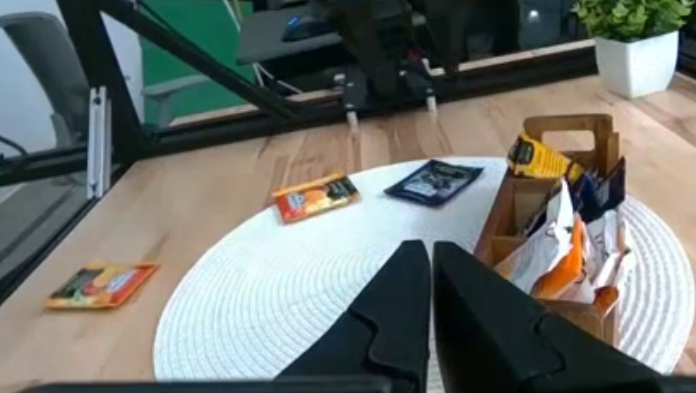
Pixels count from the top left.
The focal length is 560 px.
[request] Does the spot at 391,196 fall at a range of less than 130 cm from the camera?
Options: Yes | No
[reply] Yes
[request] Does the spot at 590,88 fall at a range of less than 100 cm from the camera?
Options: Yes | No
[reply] Yes
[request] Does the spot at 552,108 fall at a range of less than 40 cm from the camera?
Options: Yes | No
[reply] No
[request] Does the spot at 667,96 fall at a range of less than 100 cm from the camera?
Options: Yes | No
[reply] Yes
